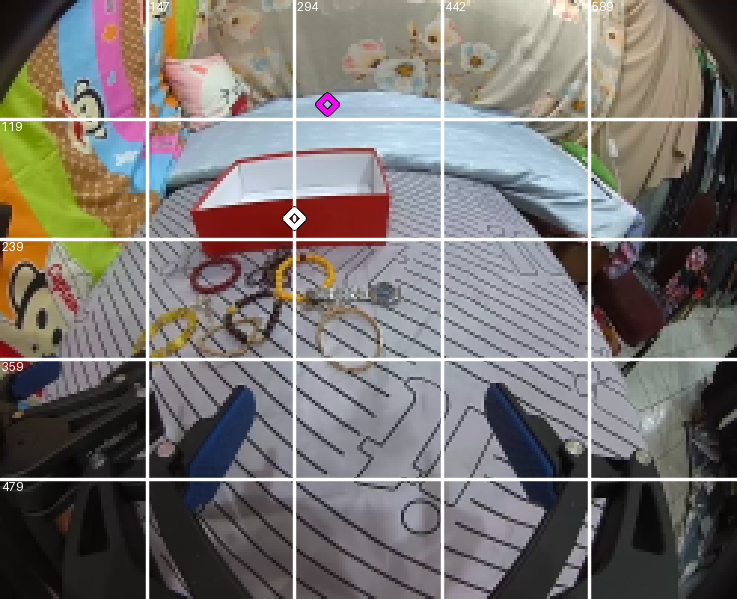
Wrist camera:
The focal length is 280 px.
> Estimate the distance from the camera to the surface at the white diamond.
Somewhere near 0.289 metres.
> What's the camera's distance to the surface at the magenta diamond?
Estimated at 0.881 metres.
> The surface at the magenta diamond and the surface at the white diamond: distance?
Straight line: 0.913 metres.
